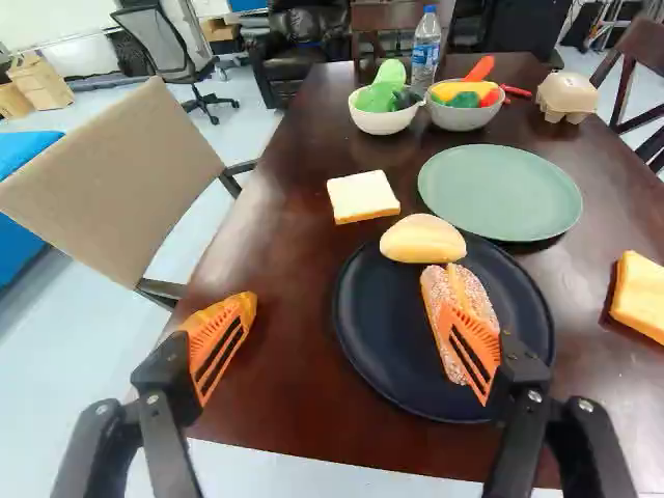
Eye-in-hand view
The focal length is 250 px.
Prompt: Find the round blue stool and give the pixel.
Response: No round blue stool in view.

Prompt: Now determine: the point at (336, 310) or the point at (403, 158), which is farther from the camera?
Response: The point at (403, 158).

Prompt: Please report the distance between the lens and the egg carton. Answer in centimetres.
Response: 51.6 cm.

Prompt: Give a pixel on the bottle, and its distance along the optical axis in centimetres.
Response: (425, 51), 56.1 cm

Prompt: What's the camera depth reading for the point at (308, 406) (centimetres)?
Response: 26.7 cm.

